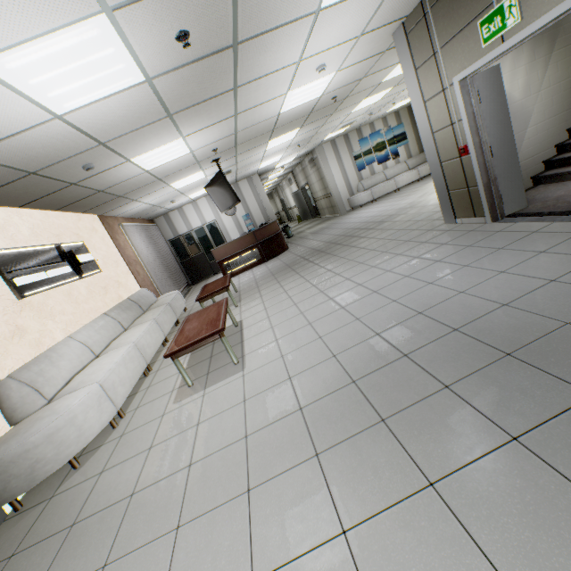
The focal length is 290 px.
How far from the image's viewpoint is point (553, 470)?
1.30 metres

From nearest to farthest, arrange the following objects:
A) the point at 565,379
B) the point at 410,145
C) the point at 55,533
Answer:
the point at 565,379 < the point at 55,533 < the point at 410,145

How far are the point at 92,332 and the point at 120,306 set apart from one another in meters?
1.44

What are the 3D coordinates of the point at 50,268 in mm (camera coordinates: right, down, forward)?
(-3947, -277, 4793)

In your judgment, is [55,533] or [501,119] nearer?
[55,533]

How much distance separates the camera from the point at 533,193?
4.95 meters

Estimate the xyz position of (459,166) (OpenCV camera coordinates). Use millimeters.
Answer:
(2787, -1913, 4586)

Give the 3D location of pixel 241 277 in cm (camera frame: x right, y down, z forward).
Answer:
(-146, -25, 946)

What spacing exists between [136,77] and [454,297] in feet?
12.9

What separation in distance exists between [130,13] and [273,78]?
8.46 ft

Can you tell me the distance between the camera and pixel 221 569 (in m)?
1.50

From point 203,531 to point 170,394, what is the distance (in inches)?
84.4

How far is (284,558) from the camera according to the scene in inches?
56.1

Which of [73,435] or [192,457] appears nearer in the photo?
[192,457]

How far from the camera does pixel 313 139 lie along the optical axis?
1078 centimetres

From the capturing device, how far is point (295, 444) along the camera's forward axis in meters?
2.06

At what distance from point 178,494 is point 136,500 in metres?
0.43

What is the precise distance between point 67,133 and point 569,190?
6.95 meters

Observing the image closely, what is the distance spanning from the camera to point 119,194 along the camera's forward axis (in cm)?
652

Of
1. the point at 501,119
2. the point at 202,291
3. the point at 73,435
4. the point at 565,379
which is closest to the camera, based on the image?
the point at 565,379

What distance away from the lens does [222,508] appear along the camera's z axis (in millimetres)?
1826

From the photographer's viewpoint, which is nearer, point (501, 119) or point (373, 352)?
point (373, 352)

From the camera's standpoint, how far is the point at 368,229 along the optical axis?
314 inches
